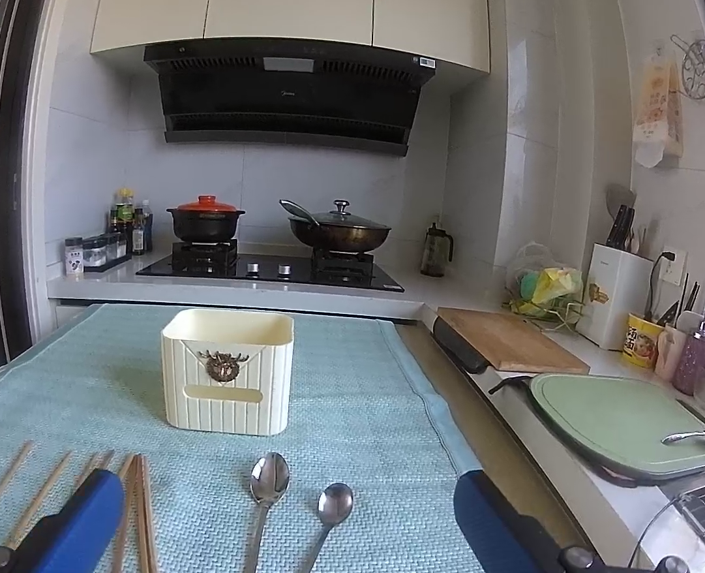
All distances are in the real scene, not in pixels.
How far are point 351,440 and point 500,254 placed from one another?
0.81 meters

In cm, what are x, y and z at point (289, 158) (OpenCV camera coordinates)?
(-22.0, -48.6, 145.2)

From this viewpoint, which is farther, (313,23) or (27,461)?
(313,23)

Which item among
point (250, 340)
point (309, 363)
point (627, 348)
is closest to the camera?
point (250, 340)

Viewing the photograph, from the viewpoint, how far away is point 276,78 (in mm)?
1199

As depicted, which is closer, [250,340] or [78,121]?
[250,340]

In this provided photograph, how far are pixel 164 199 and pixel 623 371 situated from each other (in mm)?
1568

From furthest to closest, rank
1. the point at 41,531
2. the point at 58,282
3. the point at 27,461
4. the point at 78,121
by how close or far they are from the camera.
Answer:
the point at 78,121, the point at 58,282, the point at 27,461, the point at 41,531

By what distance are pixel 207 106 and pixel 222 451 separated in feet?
3.96

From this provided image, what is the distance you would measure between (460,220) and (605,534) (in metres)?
1.18

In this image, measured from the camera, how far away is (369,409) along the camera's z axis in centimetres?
56.6

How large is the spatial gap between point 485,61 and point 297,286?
0.94 meters

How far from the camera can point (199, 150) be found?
139.3 cm

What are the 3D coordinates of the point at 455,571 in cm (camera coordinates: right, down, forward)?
(10.6, 25.0, 28.9)

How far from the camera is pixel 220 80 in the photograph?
1.17 meters

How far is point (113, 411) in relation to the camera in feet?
1.50

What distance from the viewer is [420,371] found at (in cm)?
73.8

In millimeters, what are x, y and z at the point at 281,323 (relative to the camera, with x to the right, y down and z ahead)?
(-99, 51, 550)

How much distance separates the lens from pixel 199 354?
43.1cm

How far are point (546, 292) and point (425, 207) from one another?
0.72m

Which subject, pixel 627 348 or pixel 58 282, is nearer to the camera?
pixel 627 348

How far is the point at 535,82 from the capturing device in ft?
3.33

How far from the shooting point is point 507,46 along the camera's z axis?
3.245 feet
